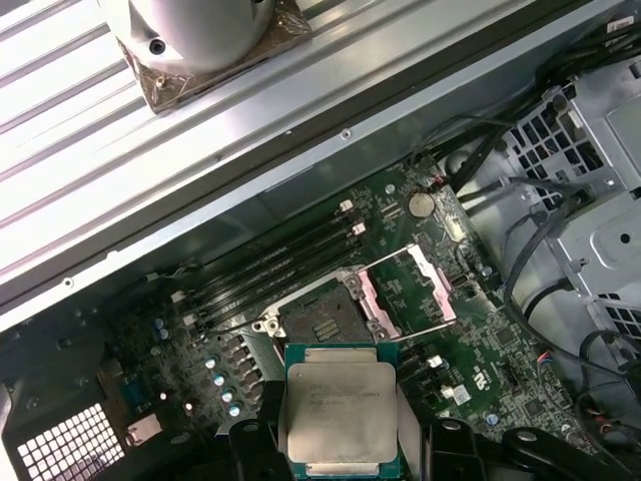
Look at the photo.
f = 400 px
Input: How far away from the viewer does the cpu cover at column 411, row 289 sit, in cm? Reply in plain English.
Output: The z-distance from the camera to the cpu cover at column 411, row 289 is 31.6 centimeters.
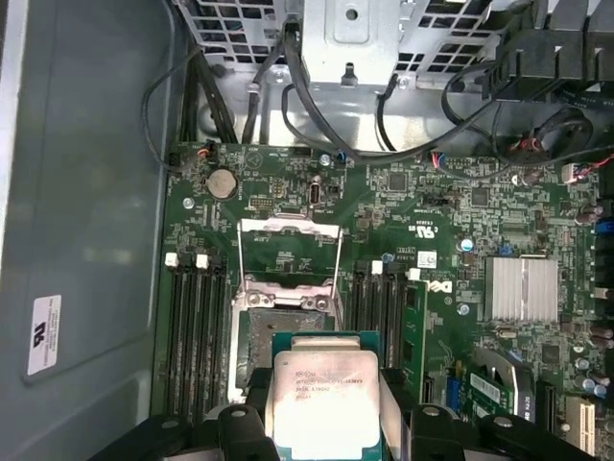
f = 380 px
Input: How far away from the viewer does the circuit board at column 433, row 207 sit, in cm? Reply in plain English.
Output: The z-distance from the camera to the circuit board at column 433, row 207 is 26.6 centimeters.
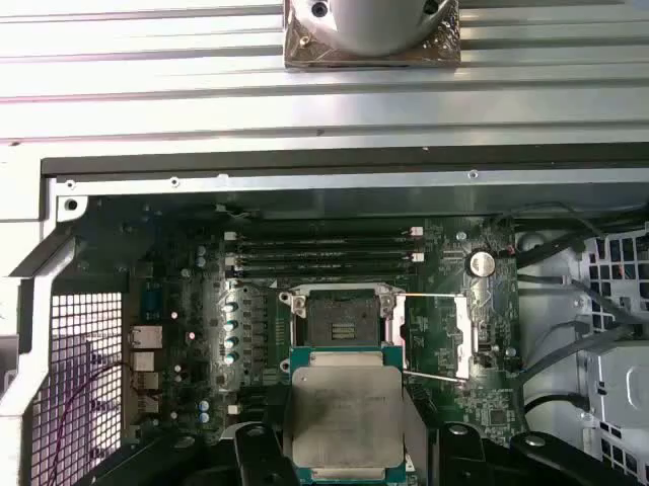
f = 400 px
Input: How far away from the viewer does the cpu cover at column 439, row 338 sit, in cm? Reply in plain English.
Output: The z-distance from the camera to the cpu cover at column 439, row 338 is 32.4 centimeters.
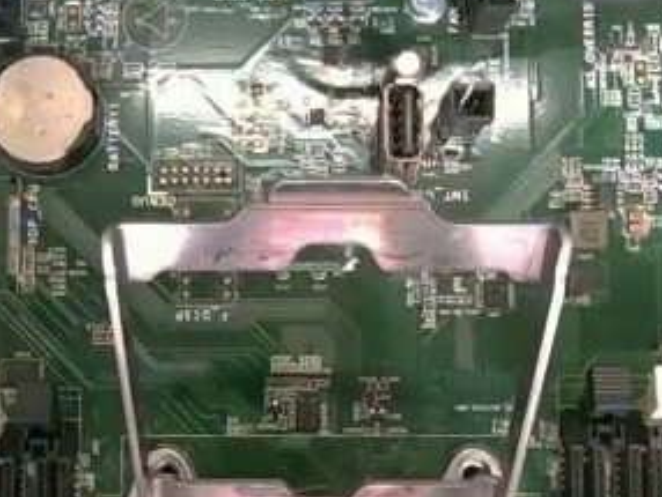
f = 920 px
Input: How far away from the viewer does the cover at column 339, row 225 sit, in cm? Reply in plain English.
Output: The z-distance from the camera to the cover at column 339, row 225 is 16.9 centimeters.
